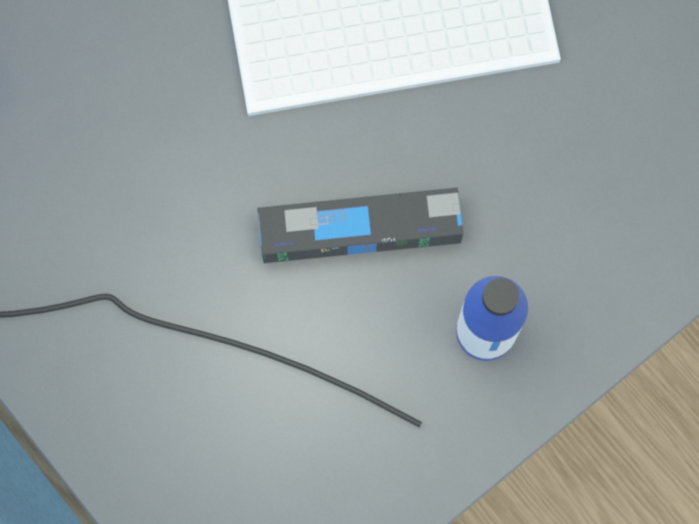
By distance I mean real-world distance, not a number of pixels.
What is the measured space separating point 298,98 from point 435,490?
388 mm

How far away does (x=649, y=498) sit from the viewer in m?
2.56

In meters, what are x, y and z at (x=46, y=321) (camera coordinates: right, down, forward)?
(-0.281, 0.055, 1.659)

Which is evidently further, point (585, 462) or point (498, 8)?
point (585, 462)

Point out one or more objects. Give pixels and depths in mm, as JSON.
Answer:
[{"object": "box", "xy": [360, 225], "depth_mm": 1637}]

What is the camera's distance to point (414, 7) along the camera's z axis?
1704 mm

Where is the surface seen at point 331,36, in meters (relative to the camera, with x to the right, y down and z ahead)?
(-0.017, -0.214, 1.698)

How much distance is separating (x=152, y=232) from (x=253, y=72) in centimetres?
17.9

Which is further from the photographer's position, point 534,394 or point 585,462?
point 585,462

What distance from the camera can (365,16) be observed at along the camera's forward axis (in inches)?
67.01

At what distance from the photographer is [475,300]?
59.66 inches

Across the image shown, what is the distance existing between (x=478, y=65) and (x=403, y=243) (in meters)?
0.19

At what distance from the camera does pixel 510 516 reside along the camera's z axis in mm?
2558

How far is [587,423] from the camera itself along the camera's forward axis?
101.80 inches

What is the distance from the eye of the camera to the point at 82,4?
1723 mm

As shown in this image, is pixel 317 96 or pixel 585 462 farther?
pixel 585 462

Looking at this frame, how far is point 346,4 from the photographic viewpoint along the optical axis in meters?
1.71

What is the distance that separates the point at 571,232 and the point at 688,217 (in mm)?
111
